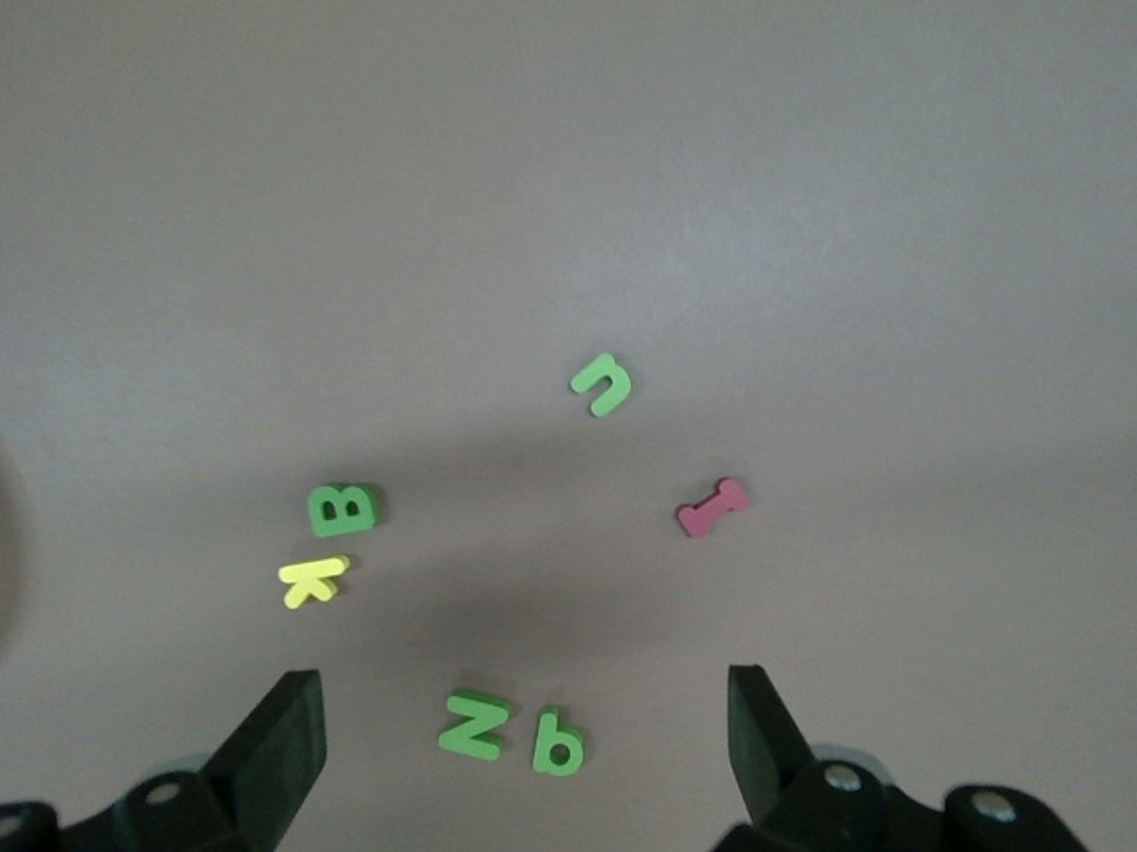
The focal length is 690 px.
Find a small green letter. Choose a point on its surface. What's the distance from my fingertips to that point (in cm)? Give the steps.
Where the fingertips would meet: at (527, 678), depth ~ 16.4 cm
Small green letter: at (558, 753), depth ~ 35.2 cm
Ahead = object depth - fingertip depth = 35.2 - 16.4 = 18.8 cm
Right of the fingertips ~ 0.4 cm
Down from the fingertips ~ 10.7 cm
Straight-line distance = sqrt(ahead**2 + right**2 + down**2) = sqrt(18.8**2 + 0.4**2 + 10.7**2) = 21.6 cm
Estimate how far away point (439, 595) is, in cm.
34.6
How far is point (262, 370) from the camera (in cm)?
33.7
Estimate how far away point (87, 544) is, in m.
0.351
